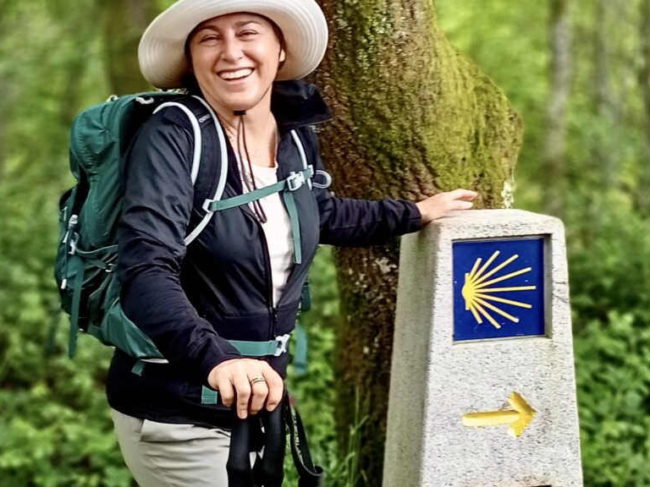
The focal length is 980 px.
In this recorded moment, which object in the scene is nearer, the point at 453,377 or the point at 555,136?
the point at 453,377

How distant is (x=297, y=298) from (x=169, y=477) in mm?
623

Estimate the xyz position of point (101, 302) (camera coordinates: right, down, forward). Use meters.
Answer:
(-0.62, 0.16, 2.74)

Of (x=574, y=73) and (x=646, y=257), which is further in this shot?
(x=574, y=73)

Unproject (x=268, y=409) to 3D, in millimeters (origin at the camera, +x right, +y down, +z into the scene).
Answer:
(-136, 403, 2384)

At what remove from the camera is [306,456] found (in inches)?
115

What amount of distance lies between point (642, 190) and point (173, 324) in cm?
862

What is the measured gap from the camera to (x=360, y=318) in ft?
12.5

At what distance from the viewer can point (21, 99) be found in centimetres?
1508

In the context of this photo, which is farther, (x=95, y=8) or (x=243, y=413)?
(x=95, y=8)

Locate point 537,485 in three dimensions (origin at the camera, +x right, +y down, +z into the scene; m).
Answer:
(0.66, 0.76, 3.04)

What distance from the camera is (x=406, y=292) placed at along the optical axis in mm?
3228

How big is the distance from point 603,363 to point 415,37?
9.74ft

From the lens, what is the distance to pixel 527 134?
13861mm

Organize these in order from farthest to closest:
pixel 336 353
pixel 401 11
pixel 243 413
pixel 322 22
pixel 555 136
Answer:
pixel 555 136, pixel 336 353, pixel 401 11, pixel 322 22, pixel 243 413

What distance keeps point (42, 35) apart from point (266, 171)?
1363 cm

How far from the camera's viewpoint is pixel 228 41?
269 centimetres

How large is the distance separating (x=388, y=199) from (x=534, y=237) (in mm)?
538

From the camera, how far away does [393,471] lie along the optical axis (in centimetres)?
324

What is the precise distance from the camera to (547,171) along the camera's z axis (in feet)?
34.1

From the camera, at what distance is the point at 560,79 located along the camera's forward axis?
10714 millimetres

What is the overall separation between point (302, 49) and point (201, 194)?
596 millimetres

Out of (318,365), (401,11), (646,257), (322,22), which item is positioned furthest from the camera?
(646,257)
